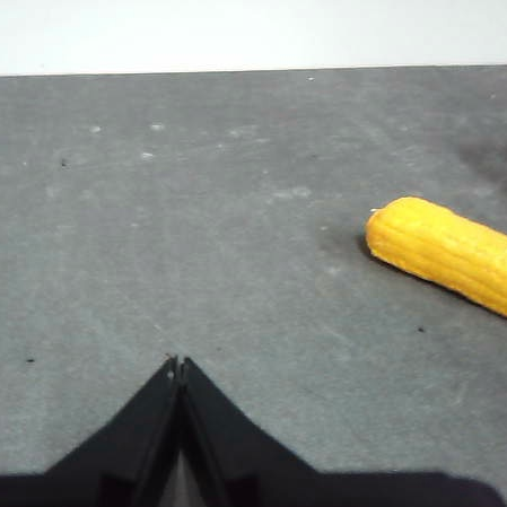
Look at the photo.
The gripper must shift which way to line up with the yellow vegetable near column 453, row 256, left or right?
right
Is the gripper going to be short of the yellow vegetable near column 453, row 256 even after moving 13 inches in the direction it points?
No
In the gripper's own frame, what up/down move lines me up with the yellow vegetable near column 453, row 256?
Down 1.1 inches
